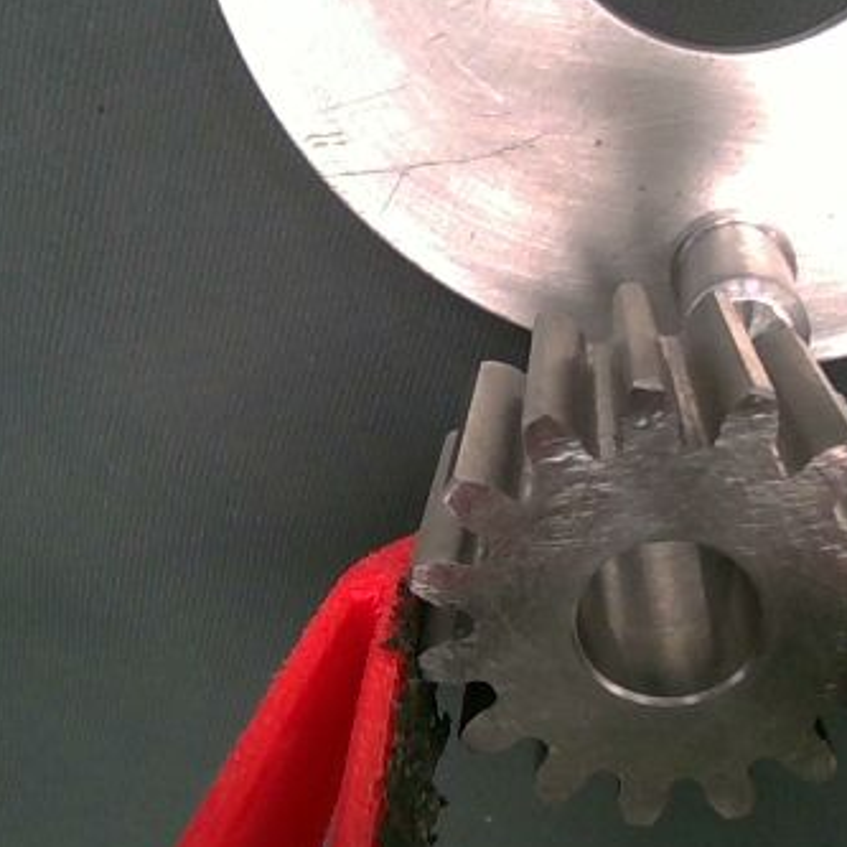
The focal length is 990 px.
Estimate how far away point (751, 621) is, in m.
0.079
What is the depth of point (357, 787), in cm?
6.5
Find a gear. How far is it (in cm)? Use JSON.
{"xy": [680, 517], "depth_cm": 7.4}
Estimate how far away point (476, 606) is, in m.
0.077
